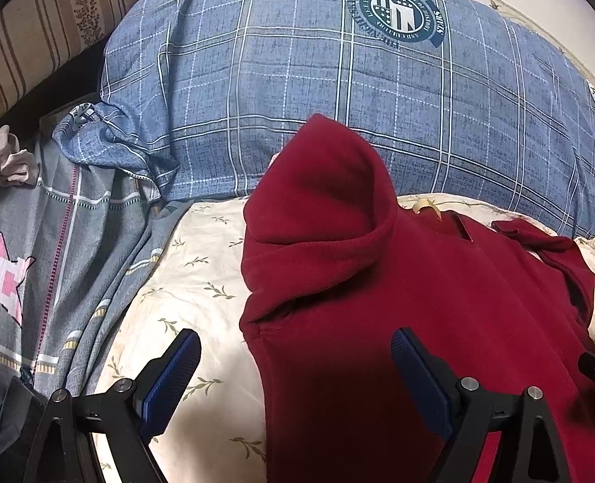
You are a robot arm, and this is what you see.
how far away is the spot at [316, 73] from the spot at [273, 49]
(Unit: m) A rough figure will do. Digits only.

0.07

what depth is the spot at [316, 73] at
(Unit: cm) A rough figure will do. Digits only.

30

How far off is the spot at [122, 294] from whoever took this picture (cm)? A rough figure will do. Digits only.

19

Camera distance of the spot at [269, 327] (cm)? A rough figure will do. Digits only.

15

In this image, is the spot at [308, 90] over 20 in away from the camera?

No.

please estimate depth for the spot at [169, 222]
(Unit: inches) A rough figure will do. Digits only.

11

